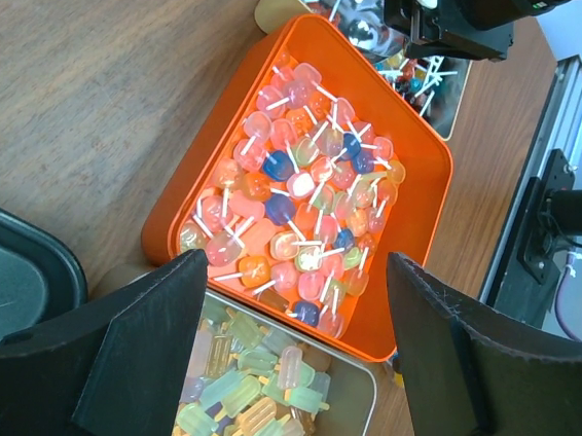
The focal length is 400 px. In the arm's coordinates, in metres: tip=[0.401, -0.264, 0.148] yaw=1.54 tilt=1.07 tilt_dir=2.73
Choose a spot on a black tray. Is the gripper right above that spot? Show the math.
Black tray: pixel (34, 280)
Going straight down, the gripper lands at: (187, 250)
Gap right in the image ≈ -0.080 m
Gap up in the image ≈ -0.014 m
Image right, in the arm's axes = (cos(yaw), sin(yaw)) = (cos(1.54), sin(1.54)) = (0.031, 1.000)
Image up, in the arm's axes = (-sin(yaw), cos(yaw)) = (-1.000, 0.031)
Move = gap right · image right + gap up · image up = -0.080 · (0.031, 1.000) + (-0.014) · (-1.000, 0.031) = (0.012, -0.080) m
Goal = tip + move = (0.401, -0.264) + (0.012, -0.080) = (0.413, -0.344) m
Length of the move = √(0.012² + (-0.080)²) = 0.081 m
Lined up (within 0.02 m)? 0.081 ≥ 0.02, so no
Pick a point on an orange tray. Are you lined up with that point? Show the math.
Orange tray: pixel (310, 38)
Going straight down, the gripper lands at: (187, 250)
Gap right in the image ≈ 0.068 m
Gap up in the image ≈ 0.148 m
Image right, in the arm's axes = (cos(yaw), sin(yaw)) = (cos(1.54), sin(1.54)) = (0.031, 1.000)
Image up, in the arm's axes = (-sin(yaw), cos(yaw)) = (-1.000, 0.031)
Move = gap right · image right + gap up · image up = 0.068 · (0.031, 1.000) + 0.148 · (-1.000, 0.031) = (-0.146, 0.073) m
Goal = tip + move = (0.401, -0.264) + (-0.146, 0.073) = (0.255, -0.191) m
Length of the move = √((-0.146)² + 0.073²) = 0.163 m
Lined up (within 0.02 m)? 0.163 ≥ 0.02, so no
